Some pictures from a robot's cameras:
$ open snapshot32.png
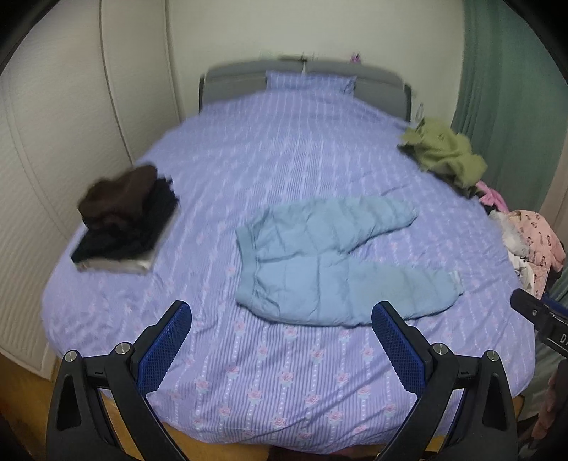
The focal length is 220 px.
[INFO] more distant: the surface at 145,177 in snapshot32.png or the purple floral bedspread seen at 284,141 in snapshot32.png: the purple floral bedspread seen at 284,141 in snapshot32.png
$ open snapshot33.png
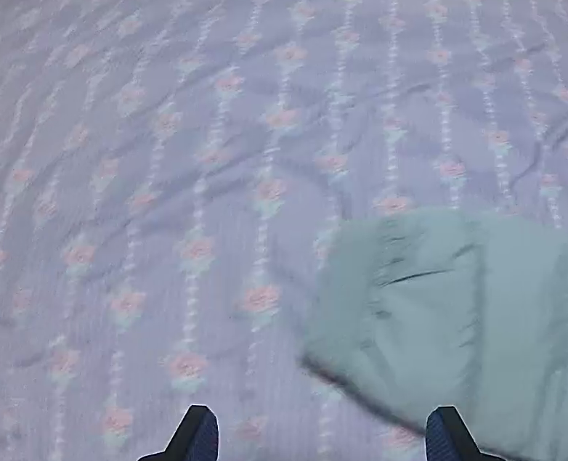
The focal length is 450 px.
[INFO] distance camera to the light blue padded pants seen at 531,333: 257 millimeters
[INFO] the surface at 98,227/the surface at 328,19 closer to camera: the surface at 98,227
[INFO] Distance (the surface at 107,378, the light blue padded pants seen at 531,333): 295 millimeters
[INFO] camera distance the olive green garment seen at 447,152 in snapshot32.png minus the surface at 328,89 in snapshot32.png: -612 millimeters
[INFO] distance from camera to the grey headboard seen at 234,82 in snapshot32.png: 1466 millimeters
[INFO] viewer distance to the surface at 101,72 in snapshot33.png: 447 millimeters
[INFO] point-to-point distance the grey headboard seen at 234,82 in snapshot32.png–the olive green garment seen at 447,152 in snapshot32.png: 1672 millimeters
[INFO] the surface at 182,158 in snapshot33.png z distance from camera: 372 millimeters
